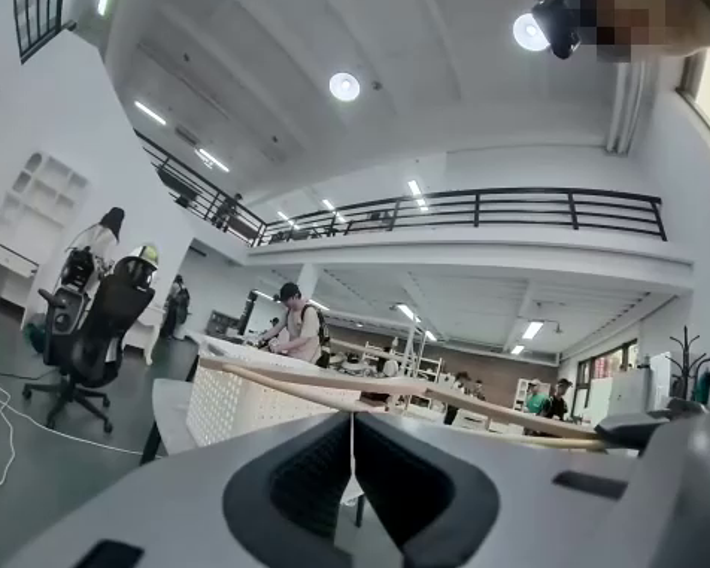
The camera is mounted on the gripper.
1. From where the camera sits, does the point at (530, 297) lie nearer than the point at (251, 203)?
Yes.
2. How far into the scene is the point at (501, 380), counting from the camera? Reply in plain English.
From where the picture was taken, the point at (501, 380) is about 5.74 m away.
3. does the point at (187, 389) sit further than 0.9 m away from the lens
No.
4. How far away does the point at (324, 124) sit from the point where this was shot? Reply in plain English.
From the viewpoint of this photo, the point at (324, 124) is 4.82 m away.
